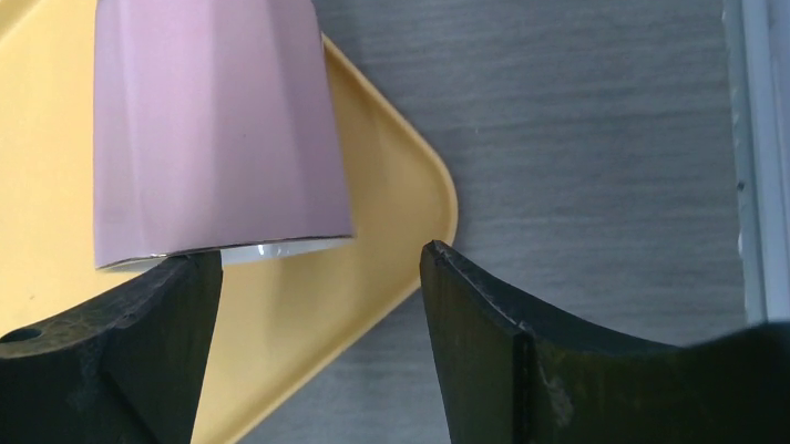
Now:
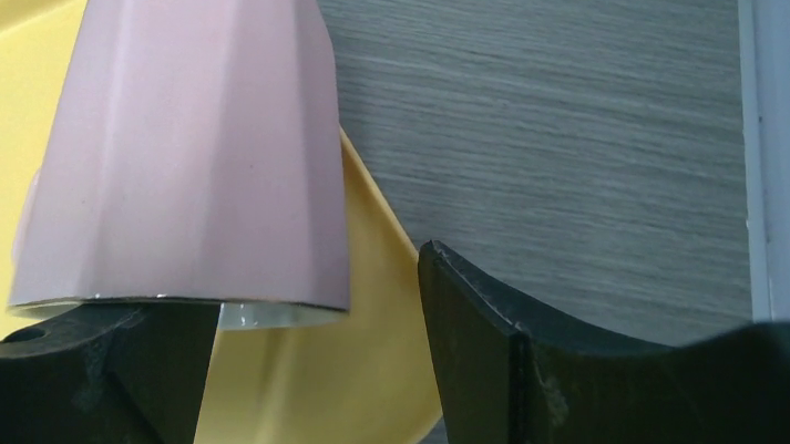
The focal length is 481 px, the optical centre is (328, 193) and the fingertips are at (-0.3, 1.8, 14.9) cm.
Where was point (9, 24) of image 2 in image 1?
[21, 16]
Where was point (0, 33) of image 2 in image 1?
[17, 26]
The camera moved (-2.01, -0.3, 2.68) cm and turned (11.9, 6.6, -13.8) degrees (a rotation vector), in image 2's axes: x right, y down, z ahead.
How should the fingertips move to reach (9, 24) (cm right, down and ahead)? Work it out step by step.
Match in image 1: (21, 16)
Lens distortion: small, but there's too little parallax to triangulate reliably
Depth by eye ~ 20.1 cm
Right of the camera ~ -13.5 cm
Down from the camera ~ -7.1 cm
From the fingertips = (right, down, depth) - fingertips = (-13.5, -7.1, 20.1) - (-0.3, 1.8, 14.9) = (-13.2, -8.9, 5.2) cm
Between the fingers? no
